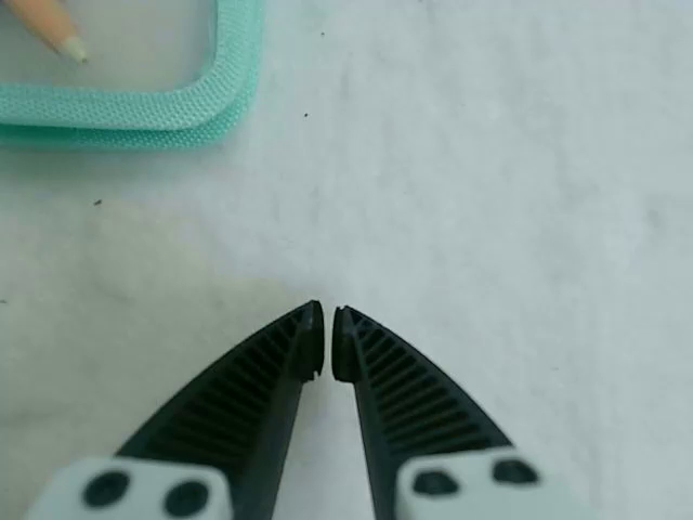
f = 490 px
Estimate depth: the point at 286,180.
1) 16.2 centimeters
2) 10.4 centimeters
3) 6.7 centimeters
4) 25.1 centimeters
1) 16.2 centimeters
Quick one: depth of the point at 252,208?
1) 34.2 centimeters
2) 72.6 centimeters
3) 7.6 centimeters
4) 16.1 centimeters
4) 16.1 centimeters
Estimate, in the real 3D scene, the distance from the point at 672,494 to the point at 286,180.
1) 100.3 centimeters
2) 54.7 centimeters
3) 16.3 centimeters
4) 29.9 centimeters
3) 16.3 centimeters
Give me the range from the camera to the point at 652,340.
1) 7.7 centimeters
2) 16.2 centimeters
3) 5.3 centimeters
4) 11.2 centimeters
2) 16.2 centimeters
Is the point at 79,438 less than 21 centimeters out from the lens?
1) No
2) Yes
2) Yes
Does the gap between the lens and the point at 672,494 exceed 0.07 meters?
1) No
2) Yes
2) Yes
